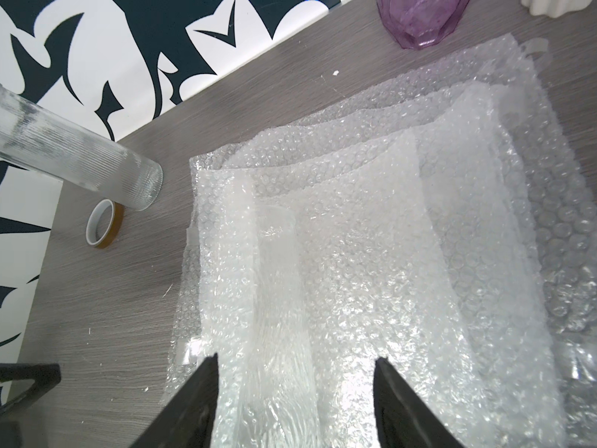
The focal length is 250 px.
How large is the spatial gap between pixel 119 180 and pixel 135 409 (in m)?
0.302

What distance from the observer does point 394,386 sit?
7.8cm

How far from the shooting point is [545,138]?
0.639ft

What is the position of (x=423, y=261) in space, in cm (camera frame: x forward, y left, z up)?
(21.0, -10.5, -3.0)

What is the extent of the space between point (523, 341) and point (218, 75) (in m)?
0.546

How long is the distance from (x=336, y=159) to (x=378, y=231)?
9.3 centimetres

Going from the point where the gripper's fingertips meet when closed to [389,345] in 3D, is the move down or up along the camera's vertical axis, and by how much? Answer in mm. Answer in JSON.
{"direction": "down", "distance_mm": 42}

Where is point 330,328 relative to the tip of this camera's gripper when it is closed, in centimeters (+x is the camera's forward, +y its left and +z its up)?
(13.5, -2.8, -3.9)

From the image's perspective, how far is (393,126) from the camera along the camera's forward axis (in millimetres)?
263

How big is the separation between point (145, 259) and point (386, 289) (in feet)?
1.242

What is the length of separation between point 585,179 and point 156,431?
0.278 meters

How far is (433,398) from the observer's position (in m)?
0.182

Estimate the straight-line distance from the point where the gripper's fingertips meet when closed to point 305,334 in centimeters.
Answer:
14.9

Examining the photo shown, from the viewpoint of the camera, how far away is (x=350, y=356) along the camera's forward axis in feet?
0.712

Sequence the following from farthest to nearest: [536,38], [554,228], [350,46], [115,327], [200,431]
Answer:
[115,327] > [350,46] > [536,38] > [554,228] > [200,431]

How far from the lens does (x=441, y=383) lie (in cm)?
18.3

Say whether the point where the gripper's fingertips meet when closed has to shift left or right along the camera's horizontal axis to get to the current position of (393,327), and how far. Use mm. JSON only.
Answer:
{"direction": "right", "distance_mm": 78}

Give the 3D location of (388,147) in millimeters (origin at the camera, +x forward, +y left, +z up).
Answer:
(253, -91, 72)

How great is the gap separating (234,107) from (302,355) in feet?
1.185

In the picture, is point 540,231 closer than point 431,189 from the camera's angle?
Yes

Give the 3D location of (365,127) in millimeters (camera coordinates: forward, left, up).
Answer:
(279, -75, 99)

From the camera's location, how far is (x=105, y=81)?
0.474m

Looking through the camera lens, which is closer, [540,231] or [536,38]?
[540,231]

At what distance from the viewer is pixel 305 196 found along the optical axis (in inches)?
11.20

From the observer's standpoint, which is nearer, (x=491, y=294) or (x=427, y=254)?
(x=491, y=294)

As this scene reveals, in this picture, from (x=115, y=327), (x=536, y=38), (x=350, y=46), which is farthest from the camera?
(x=115, y=327)

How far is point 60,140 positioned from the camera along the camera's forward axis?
32.6 centimetres
